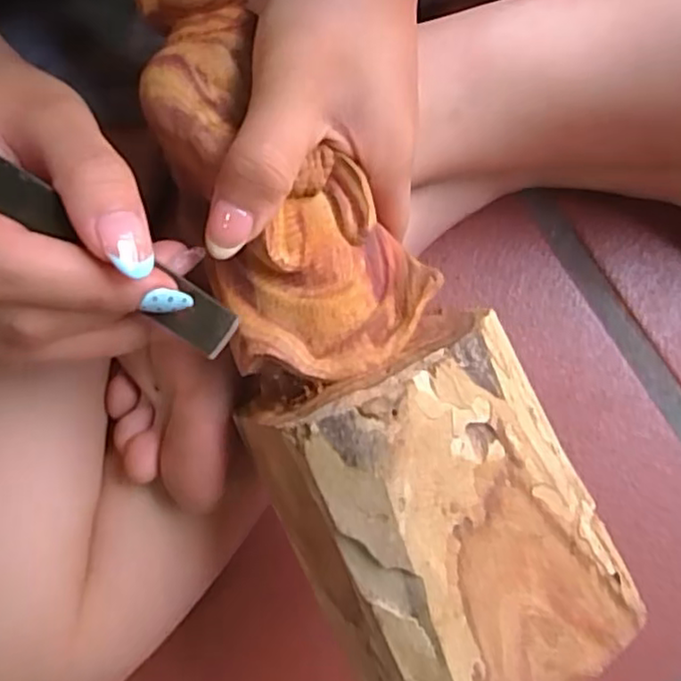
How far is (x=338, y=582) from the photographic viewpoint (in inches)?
8.74

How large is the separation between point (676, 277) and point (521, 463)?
249 mm

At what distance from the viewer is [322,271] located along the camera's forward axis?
21.1cm

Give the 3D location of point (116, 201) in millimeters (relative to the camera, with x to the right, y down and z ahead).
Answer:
(-59, -37, 165)

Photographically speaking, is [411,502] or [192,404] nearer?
[411,502]

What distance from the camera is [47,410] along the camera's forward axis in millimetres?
244

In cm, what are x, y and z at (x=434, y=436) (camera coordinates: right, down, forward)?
(2.6, 2.6, 20.0)

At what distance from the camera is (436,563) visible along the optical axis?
202mm

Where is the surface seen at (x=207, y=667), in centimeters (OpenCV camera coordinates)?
(-7.4, 17.1, 38.8)

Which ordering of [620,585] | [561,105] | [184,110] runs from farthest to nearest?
[561,105]
[620,585]
[184,110]

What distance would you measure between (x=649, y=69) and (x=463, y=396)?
0.188 metres

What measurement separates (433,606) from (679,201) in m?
0.290

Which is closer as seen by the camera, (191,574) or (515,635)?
(515,635)

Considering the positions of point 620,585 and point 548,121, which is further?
point 548,121

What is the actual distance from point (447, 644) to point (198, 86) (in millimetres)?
180

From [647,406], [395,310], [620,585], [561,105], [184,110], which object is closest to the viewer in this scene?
[184,110]

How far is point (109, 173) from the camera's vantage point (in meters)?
0.165

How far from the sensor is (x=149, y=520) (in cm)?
26.6

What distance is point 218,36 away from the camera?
0.200 m

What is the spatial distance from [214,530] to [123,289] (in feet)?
0.461

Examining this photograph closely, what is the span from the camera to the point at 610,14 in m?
0.286

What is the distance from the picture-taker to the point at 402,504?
0.196 metres

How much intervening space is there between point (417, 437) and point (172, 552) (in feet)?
0.406
